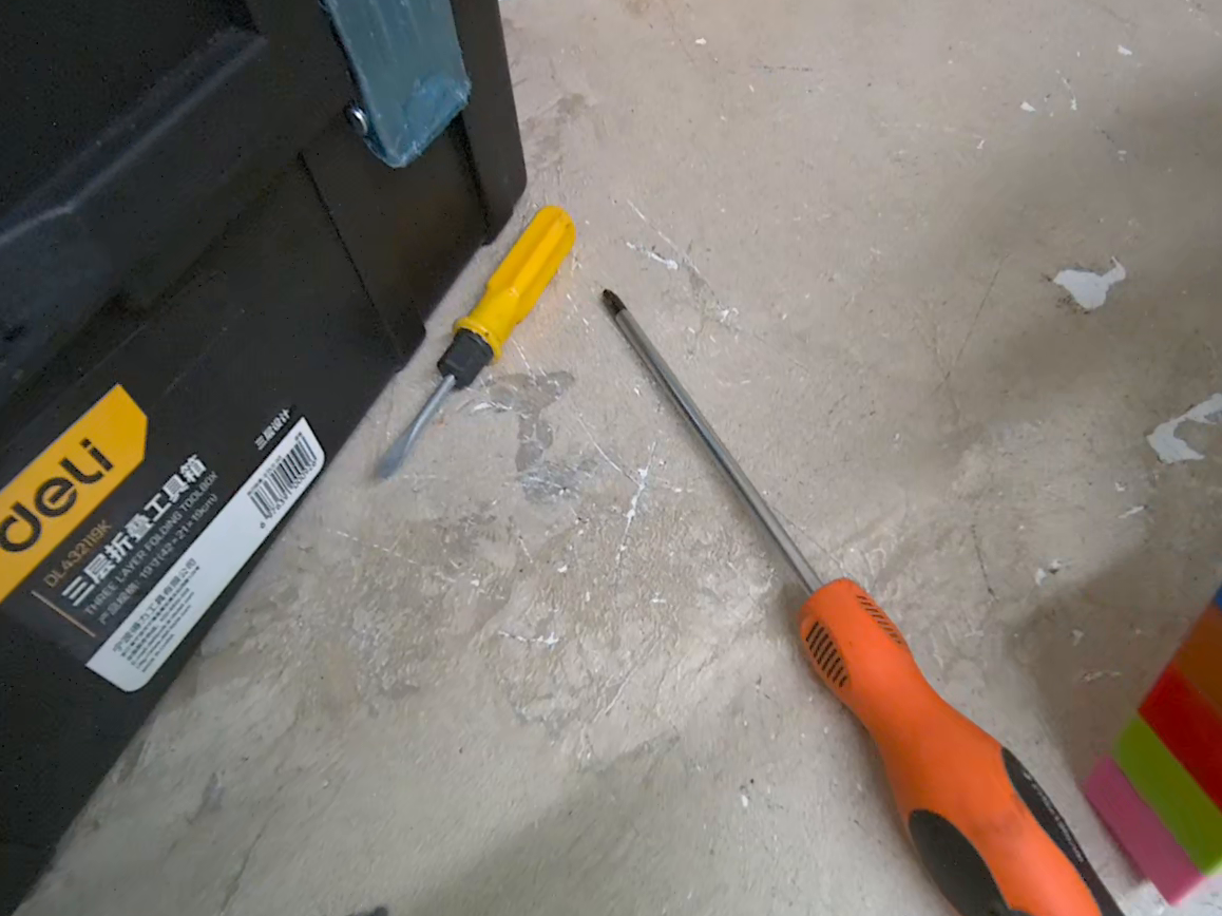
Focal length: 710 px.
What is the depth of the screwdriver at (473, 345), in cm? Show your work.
Real size ≈ 12.3 cm
Edge pixels: (383, 478), (565, 211)
Size in the image = √((565 - 383)² + (478 - 211)²) = 323 px
Depth = focal length × real size / size in the image = 710 × 12.3 / 323 = 27.0 cm
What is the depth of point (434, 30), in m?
0.209
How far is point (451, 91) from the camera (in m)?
0.220
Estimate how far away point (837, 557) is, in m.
0.227
